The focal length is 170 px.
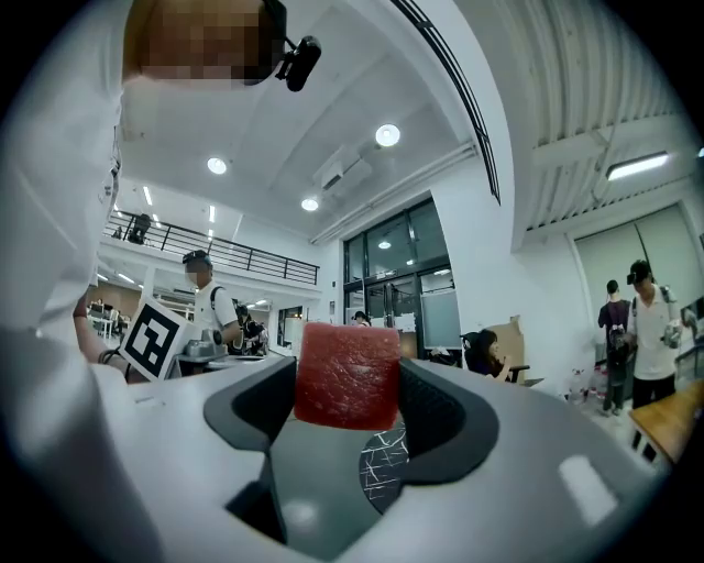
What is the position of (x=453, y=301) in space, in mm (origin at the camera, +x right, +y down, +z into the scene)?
(2266, 526, 3236)

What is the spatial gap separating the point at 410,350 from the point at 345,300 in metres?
2.783

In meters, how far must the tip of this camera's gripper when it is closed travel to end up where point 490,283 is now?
3.527

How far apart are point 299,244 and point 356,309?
3374 mm

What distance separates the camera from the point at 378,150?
398.2cm

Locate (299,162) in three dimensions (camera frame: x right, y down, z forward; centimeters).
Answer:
(-150.9, -353.7, 438.2)

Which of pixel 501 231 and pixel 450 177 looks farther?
pixel 450 177

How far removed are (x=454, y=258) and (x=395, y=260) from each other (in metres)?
1.791

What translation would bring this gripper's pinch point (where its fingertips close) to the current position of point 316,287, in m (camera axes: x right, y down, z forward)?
(-1.249, 0.327, 6.155)

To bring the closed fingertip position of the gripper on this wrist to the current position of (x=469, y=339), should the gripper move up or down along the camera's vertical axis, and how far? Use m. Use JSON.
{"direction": "down", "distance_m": 0.535}

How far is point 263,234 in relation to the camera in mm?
5403

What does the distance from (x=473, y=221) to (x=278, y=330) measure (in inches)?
405.06

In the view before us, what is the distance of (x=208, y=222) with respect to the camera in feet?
19.583

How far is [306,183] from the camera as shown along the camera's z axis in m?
5.128

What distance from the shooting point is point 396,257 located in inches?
183.18

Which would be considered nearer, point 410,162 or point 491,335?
point 491,335

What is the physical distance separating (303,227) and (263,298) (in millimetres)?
3378

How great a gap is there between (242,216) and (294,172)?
91.79 inches

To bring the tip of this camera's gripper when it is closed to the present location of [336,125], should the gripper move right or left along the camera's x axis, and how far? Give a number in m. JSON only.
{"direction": "left", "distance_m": 0.328}

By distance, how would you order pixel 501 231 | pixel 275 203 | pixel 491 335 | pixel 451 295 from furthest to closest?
pixel 275 203 → pixel 451 295 → pixel 501 231 → pixel 491 335

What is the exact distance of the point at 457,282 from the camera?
2982mm

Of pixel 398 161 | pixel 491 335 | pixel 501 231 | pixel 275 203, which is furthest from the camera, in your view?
pixel 275 203

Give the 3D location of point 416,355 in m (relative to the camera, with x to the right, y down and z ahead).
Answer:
(1.580, 1.839, 3.540)

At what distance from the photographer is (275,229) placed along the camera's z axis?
5.778 metres

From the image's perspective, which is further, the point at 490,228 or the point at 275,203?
the point at 275,203

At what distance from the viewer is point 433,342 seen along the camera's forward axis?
11.015ft

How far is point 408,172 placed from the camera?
406.6cm
